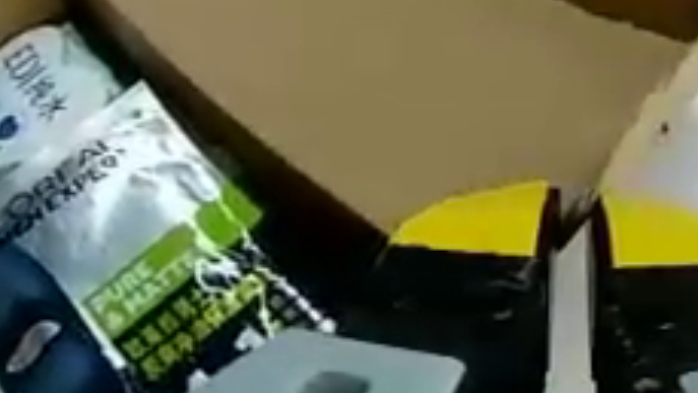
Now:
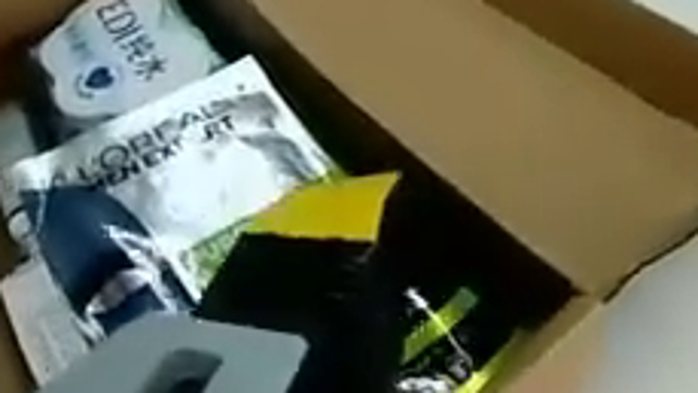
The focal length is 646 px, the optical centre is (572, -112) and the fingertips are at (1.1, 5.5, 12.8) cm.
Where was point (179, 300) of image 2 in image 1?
[88, 348]
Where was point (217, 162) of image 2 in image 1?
[116, 196]
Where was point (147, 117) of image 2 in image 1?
[48, 159]
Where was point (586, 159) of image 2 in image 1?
[519, 86]
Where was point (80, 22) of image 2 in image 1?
out of view
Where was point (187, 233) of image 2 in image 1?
[91, 275]
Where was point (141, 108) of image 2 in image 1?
[43, 151]
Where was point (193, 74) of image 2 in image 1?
[91, 108]
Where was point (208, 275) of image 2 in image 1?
[116, 318]
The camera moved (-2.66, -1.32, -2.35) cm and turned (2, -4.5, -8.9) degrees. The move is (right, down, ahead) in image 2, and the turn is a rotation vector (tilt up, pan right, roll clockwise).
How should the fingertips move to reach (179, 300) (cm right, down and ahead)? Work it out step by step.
In image 1: (88, 348)
Lens distortion: too large to triangulate
Depth ≈ 13.3 cm
Right of the camera ≈ -11.4 cm
Down from the camera ≈ 12.0 cm
From the fingertips = (right, down, depth) − fingertips = (-11.4, 12.0, 13.3) − (1.1, 5.5, 12.8) = (-12.5, 6.5, 0.5) cm
Between the fingers? no
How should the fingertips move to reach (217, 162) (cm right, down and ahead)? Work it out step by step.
In image 1: (116, 196)
Lens distortion: too large to triangulate
Depth ≈ 18.4 cm
Right of the camera ≈ -12.2 cm
Down from the camera ≈ 9.5 cm
From the fingertips = (right, down, depth) − fingertips = (-12.2, 9.5, 18.4) − (1.1, 5.5, 12.8) = (-13.3, 4.0, 5.6) cm
Between the fingers? no
